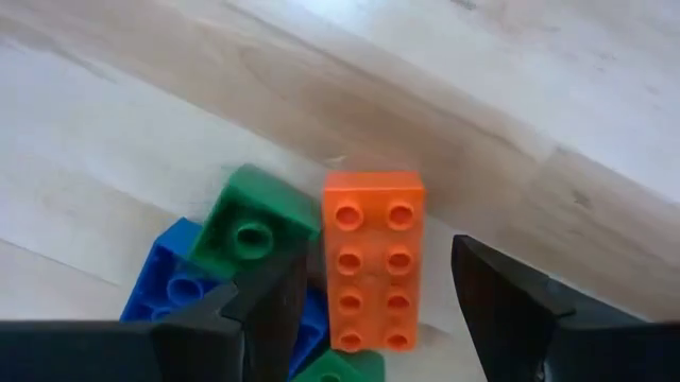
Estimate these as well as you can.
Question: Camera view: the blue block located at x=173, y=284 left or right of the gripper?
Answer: Left.

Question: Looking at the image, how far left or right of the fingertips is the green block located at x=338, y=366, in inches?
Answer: Left by 0.5 in.

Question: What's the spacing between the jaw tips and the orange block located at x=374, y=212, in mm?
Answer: ~14 mm.

